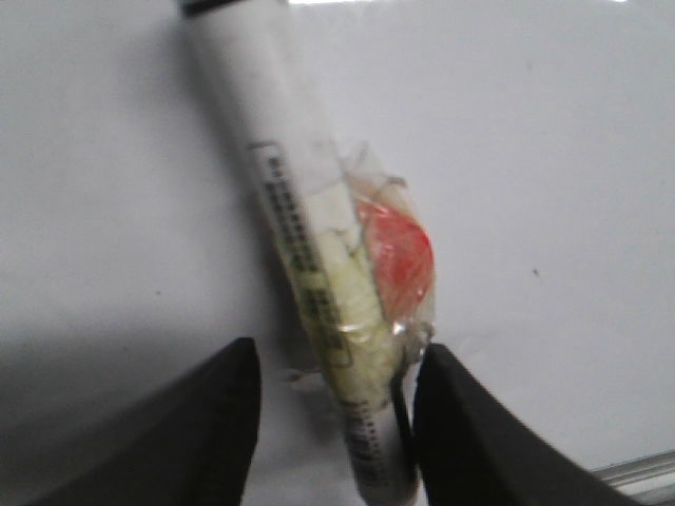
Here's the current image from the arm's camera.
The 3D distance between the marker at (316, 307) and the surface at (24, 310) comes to 56 mm.
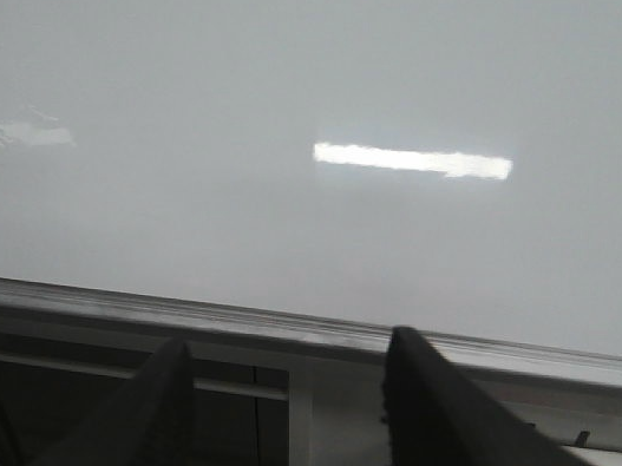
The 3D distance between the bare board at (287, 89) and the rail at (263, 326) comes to 153 mm.
